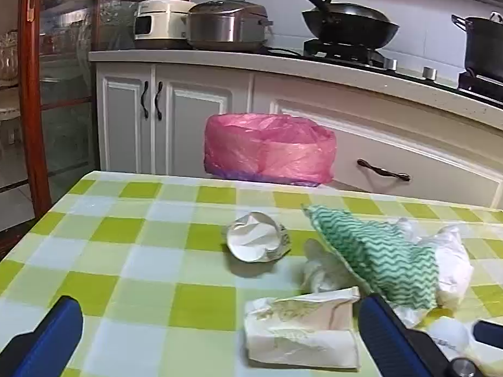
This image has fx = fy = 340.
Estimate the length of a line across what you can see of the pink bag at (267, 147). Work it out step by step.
Physical size ~ 22.8 cm
Opposite edges: (205, 142), (335, 153)
Size in pixels = sqrt((335 - 205)**2 + (153 - 142)**2) = 130 px
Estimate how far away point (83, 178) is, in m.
0.515
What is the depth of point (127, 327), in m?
0.253
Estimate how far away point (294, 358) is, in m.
0.221
